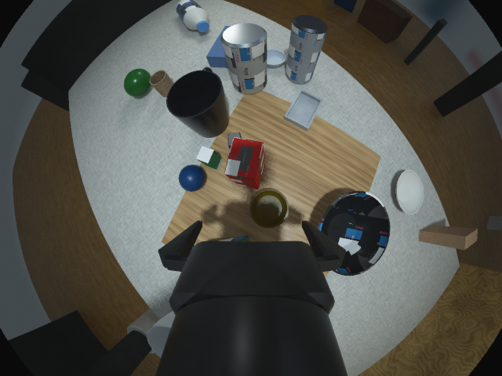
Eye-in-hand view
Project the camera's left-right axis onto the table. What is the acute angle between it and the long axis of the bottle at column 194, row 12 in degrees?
63°
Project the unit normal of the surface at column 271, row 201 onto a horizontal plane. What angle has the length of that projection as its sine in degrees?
0°
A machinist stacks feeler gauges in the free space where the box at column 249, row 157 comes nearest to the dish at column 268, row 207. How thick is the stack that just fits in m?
0.004 m
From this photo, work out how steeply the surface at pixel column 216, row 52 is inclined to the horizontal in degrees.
2°
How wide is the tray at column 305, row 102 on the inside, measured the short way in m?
0.039 m
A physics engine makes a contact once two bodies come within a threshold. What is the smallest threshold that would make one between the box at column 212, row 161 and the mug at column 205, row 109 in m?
0.028 m
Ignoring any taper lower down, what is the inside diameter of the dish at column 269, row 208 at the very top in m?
0.053 m
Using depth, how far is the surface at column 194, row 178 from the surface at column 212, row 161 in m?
0.038 m
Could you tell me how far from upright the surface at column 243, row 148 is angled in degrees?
90°
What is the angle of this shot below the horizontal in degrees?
83°
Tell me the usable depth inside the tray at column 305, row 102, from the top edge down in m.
0.008 m
